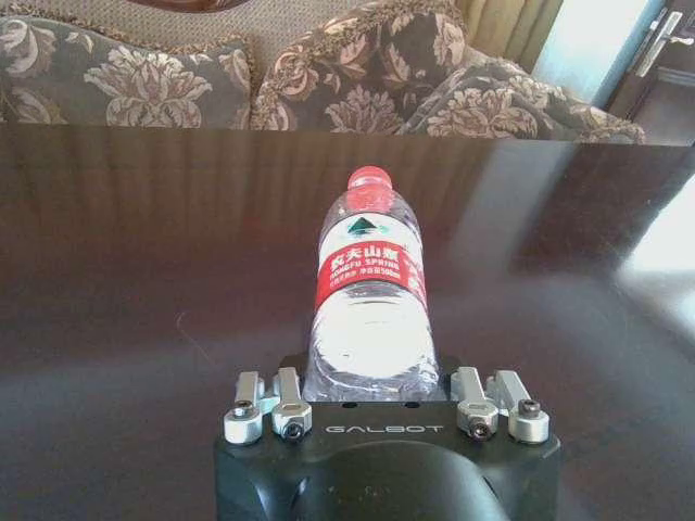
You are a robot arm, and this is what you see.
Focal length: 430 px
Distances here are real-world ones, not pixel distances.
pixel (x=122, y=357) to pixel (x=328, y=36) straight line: 134 cm
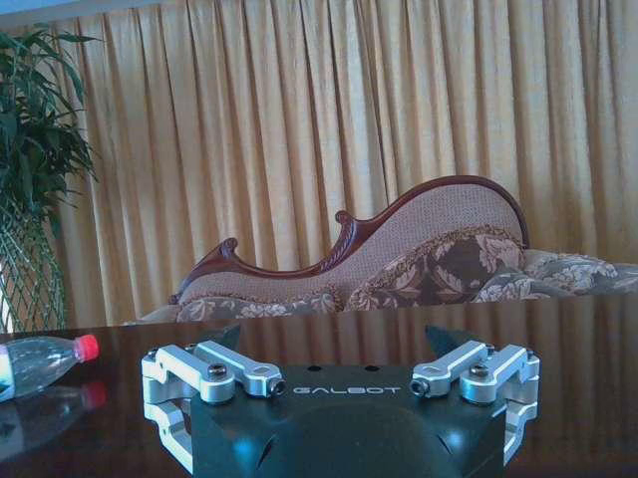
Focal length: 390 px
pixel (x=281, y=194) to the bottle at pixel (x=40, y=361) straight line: 197 cm
